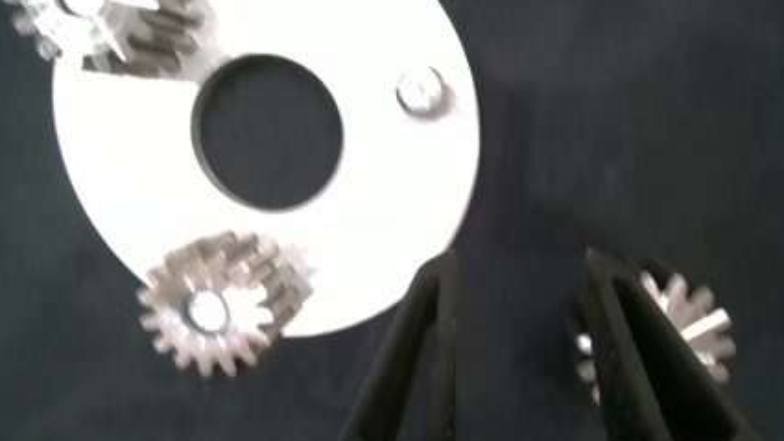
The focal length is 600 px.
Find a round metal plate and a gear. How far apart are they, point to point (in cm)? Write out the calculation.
Round metal plate: at (342, 17), depth ~ 18.2 cm
Gear: at (227, 292), depth ~ 18.4 cm
Difference in the image plane ~ 9.1 cm
Depth difference = 18.4 - 18.2 = 0.2 cm
Straight-line distance = sqrt(difference in the image plane**2 + depth difference**2) = sqrt(9.1**2 + 0.2**2) = 9.1 cm
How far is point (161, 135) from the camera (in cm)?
19.4
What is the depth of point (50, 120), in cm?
20.1
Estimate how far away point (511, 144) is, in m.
0.199
